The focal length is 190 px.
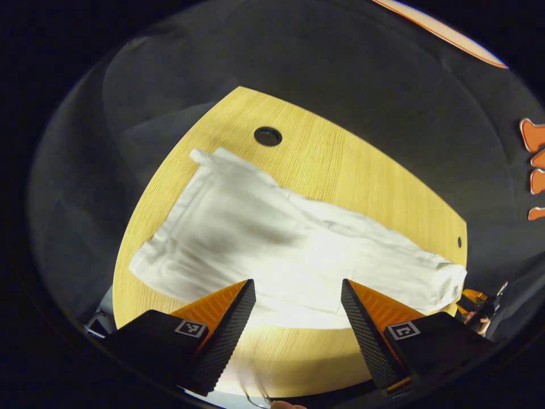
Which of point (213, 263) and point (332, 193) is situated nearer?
point (213, 263)

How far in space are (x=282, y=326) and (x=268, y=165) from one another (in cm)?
31.8

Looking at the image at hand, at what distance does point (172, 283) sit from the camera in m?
0.217

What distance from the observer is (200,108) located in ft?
1.320

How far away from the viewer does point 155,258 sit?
0.220 m

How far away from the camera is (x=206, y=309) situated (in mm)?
91

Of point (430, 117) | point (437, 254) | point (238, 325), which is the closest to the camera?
point (238, 325)

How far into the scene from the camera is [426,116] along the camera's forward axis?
235mm

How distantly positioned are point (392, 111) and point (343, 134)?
15.8 centimetres

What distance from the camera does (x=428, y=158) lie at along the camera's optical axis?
0.346m

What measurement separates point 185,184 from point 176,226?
0.272 feet

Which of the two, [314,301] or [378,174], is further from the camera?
[378,174]

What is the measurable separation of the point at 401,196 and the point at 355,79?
14.38 inches

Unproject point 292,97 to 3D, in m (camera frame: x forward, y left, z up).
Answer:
(0.378, -0.039, 0.303)

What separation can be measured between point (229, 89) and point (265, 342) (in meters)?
0.620

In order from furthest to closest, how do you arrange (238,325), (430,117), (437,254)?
(437,254) → (430,117) → (238,325)

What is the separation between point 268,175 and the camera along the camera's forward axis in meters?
0.305

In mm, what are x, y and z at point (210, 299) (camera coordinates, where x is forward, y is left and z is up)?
(107, 46, -74)

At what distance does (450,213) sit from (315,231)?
0.700 meters

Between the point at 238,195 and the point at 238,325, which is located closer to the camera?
the point at 238,325

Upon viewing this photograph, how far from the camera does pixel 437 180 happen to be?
401mm

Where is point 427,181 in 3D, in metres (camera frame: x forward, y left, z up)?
(0.439, -0.509, 0.093)

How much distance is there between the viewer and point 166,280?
0.216 m
